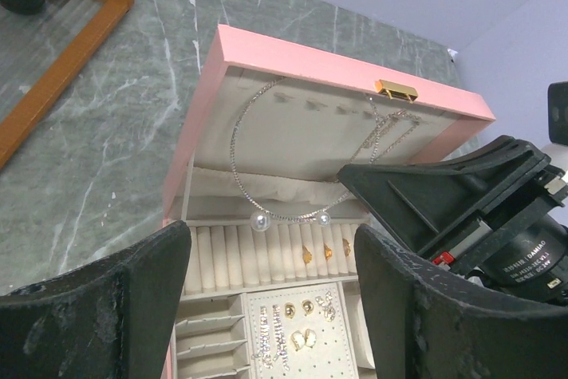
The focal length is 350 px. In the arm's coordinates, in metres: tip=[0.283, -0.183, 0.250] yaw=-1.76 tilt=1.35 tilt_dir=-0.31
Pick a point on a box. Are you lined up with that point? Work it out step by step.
Box: pixel (308, 123)
Going straight down, the gripper lands at: (160, 294)
Gap right in the image ≈ 0.051 m
Gap up in the image ≈ 0.102 m
Image right, in the arm's axes = (cos(yaw), sin(yaw)) = (cos(-1.76), sin(-1.76)) = (-0.188, -0.982)
Image up, in the arm's axes = (-sin(yaw), cos(yaw)) = (0.982, -0.188)
Move = gap right × image right + gap up × image up = 0.051 × (-0.188, -0.982) + 0.102 × (0.982, -0.188) = (0.091, -0.069) m
Goal = tip + move = (0.283, -0.183) + (0.091, -0.069) = (0.374, -0.252) m
Distance to move = √(0.091² + (-0.069)²) = 0.114 m
Lined up (within 0.02 m)? 0.114 ≥ 0.02, so no
